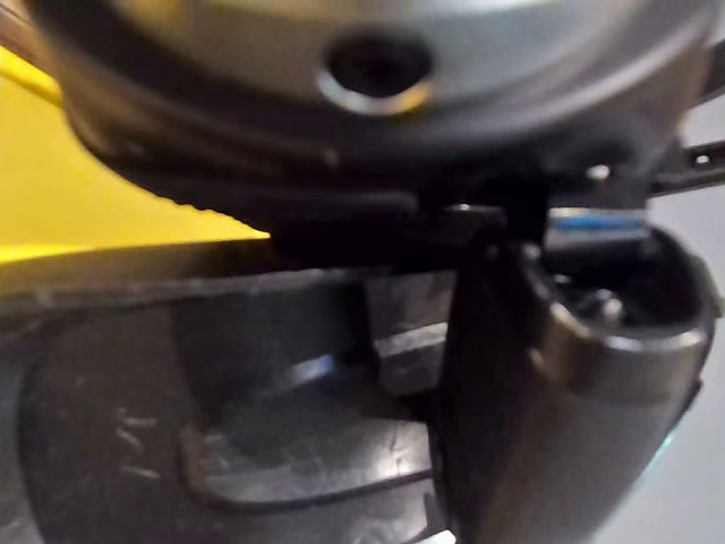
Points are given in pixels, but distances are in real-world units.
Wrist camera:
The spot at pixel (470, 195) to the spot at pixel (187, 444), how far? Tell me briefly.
Approximately 3.4 inches.
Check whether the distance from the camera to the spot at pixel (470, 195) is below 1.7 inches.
no
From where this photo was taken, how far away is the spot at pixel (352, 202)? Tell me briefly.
2.4 inches, roughly.
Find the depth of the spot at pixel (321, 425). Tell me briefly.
Roughly 3.6 inches.
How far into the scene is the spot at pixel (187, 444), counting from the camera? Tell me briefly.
Somewhere near 3.3 inches.
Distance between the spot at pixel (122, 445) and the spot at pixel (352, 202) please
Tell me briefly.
3.0 inches
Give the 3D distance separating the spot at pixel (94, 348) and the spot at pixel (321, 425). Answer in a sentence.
That's roughly 2.1 inches.
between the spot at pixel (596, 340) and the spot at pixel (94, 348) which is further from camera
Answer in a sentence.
The spot at pixel (94, 348) is farther.
